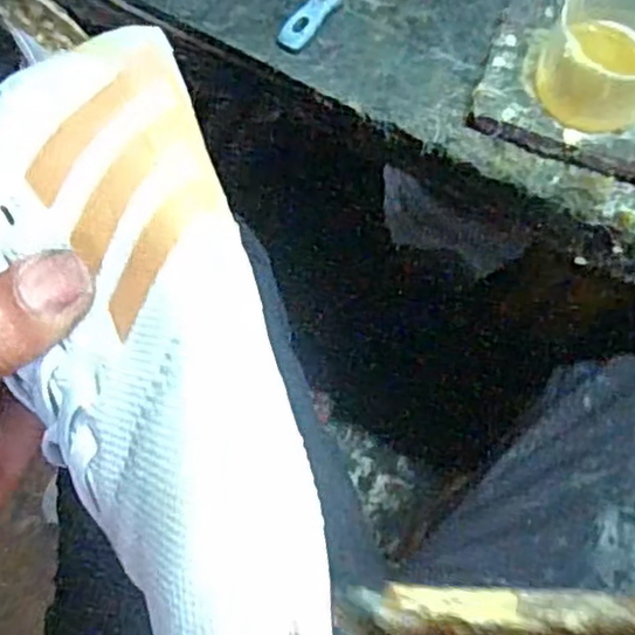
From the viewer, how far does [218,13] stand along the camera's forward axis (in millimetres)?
483

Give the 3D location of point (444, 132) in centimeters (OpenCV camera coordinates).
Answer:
(7.4, -10.8, 46.6)

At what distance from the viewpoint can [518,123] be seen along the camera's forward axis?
17.78 inches

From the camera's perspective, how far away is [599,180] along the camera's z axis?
0.453 metres

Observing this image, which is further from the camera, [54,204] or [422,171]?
[422,171]

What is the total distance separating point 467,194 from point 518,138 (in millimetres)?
42

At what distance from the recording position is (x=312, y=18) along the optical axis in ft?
1.567

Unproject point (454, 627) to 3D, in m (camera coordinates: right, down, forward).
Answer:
(0.022, 0.050, 0.127)

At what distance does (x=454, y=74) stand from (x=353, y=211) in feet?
0.331

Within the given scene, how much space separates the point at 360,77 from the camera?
0.474 meters

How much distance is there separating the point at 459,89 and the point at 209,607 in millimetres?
393

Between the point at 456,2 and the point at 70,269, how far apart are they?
38.6 cm

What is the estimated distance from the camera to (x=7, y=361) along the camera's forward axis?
192 mm

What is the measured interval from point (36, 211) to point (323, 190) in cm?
28.9

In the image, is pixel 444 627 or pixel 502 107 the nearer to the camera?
pixel 444 627

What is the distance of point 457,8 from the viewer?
1.628 ft

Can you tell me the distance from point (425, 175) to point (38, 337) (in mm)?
320

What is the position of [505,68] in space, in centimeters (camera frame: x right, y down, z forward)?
(10.9, -14.4, 46.4)

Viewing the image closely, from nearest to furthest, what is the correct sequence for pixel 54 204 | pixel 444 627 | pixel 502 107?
1. pixel 444 627
2. pixel 54 204
3. pixel 502 107

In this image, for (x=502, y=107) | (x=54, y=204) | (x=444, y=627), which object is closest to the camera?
(x=444, y=627)

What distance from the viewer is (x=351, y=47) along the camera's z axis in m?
0.481

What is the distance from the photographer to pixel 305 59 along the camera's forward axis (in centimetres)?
47.3

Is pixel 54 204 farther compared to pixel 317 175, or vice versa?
pixel 317 175
